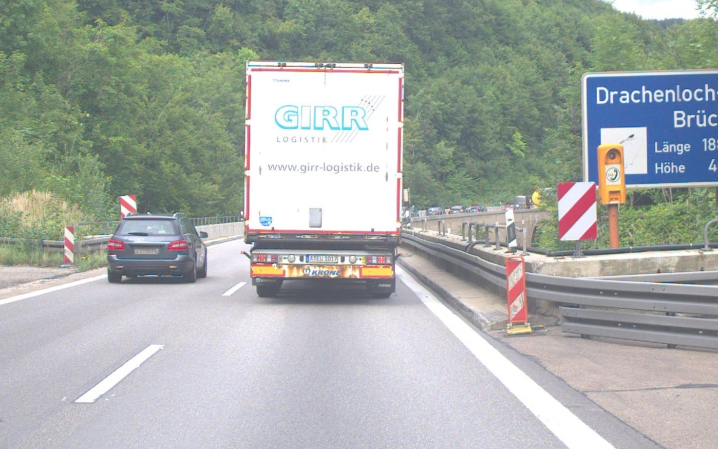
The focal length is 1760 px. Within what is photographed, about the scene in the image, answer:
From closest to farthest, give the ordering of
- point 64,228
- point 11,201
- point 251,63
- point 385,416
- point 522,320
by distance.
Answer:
point 385,416
point 522,320
point 251,63
point 64,228
point 11,201

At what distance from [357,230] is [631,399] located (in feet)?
44.1

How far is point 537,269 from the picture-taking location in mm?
22510

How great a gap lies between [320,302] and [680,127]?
24.2ft

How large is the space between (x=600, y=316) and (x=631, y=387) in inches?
213

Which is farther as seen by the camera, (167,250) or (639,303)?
(167,250)

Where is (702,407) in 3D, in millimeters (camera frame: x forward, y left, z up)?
(13696, -2680, -1416)

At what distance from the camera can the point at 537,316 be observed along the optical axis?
2253 cm

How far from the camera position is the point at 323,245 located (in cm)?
3127

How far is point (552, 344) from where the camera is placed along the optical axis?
20.2m

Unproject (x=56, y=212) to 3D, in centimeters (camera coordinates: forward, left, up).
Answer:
(5608, 962, 37)

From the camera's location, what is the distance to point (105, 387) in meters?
14.9

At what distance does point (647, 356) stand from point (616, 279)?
2.14m

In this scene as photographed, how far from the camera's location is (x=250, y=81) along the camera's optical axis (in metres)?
27.4

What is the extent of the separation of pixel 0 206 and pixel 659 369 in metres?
41.6

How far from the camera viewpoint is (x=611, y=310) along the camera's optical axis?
20.4m

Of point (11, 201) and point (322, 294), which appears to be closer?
point (322, 294)

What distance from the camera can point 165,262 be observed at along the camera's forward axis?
35494mm

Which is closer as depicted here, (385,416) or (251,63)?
(385,416)

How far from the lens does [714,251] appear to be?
2283 cm

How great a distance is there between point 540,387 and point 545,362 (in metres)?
2.49

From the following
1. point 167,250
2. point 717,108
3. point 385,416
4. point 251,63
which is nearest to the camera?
point 385,416

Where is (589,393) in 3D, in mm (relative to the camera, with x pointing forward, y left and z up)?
(14858, -1950, -1419)
